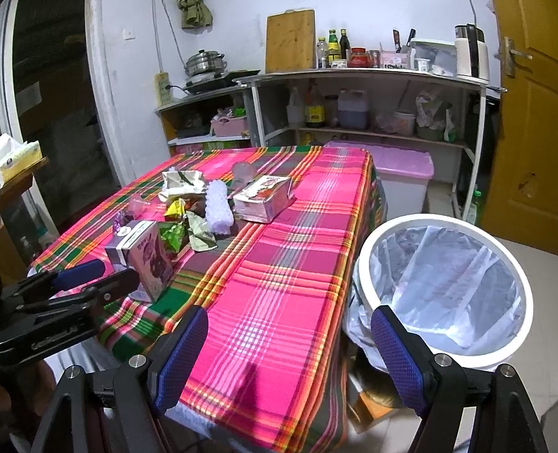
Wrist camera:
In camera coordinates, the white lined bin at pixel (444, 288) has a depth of 34 centimetres.
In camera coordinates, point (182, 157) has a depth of 71 centimetres.
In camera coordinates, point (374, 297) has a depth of 23 centimetres.
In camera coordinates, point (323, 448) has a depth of 16 centimetres.
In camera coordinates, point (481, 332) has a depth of 26 centimetres.
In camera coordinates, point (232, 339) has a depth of 18 centimetres.
